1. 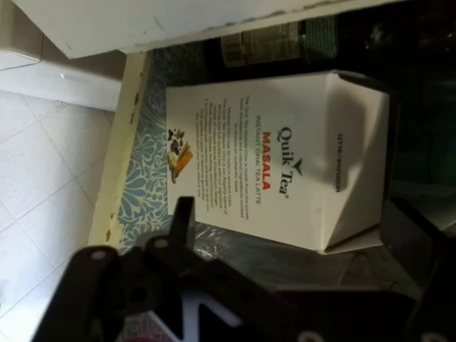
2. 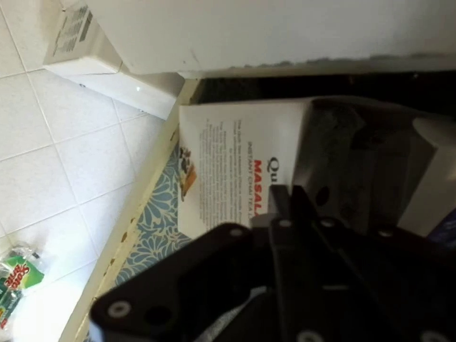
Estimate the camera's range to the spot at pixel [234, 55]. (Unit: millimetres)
148 mm.
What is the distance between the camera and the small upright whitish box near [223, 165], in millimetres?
201 mm.
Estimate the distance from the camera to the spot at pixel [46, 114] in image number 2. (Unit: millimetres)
521 mm.
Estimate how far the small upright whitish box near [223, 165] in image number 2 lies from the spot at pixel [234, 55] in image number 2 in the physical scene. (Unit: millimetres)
70 mm.
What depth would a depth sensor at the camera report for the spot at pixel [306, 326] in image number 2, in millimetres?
72 mm.
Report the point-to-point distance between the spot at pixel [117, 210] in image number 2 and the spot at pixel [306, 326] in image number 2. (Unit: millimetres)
589 mm.
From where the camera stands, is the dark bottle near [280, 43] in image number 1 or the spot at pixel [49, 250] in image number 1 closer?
The dark bottle near [280, 43] in image number 1.
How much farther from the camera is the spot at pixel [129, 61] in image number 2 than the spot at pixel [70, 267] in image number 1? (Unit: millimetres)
133 mm.
